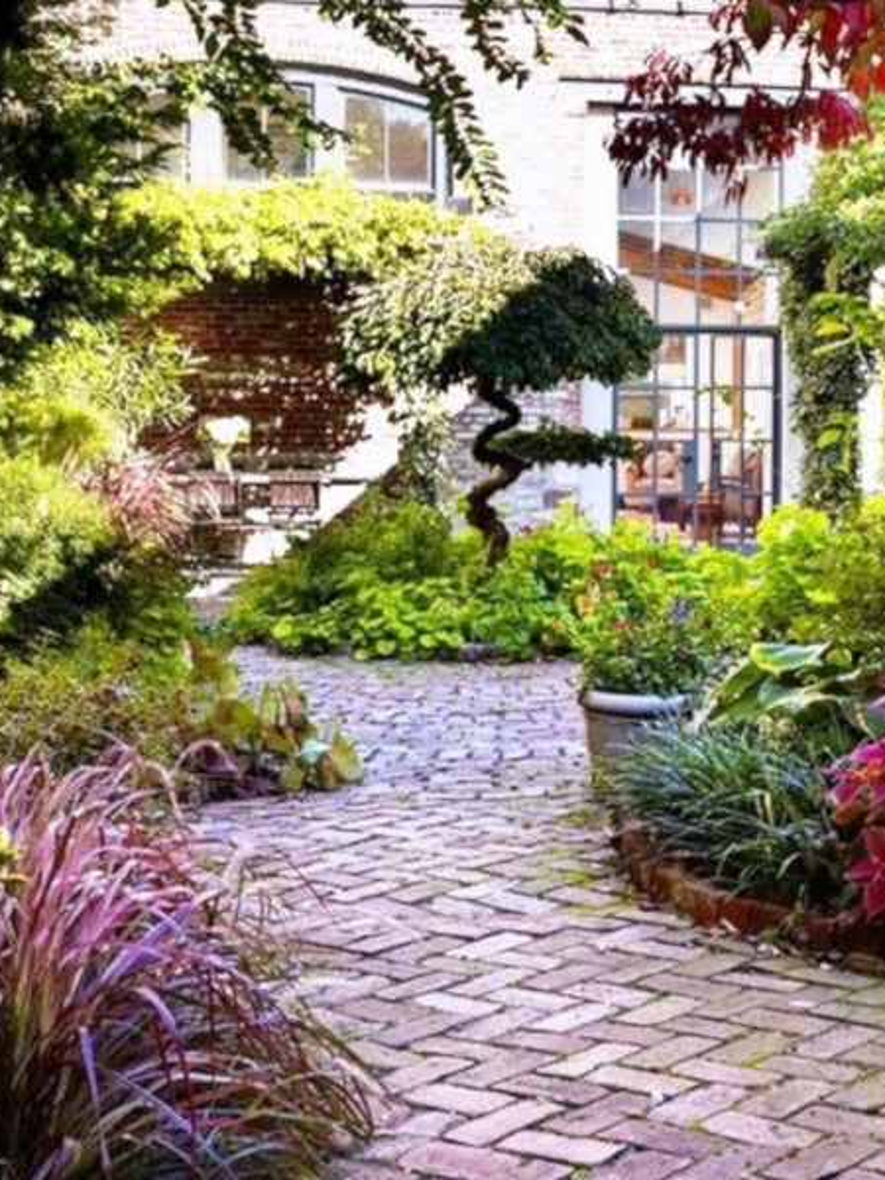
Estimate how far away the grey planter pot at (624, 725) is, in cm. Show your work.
Opposite edges: (578, 703), (688, 703)
Physical size: about 35.6 cm
Apparent size = 688 - 578 = 110 px
Focal length: about 2030 px
Distance from the camera = focal length * physical size / apparent size = 2030 * 35.6 / 110 = 657.0 cm
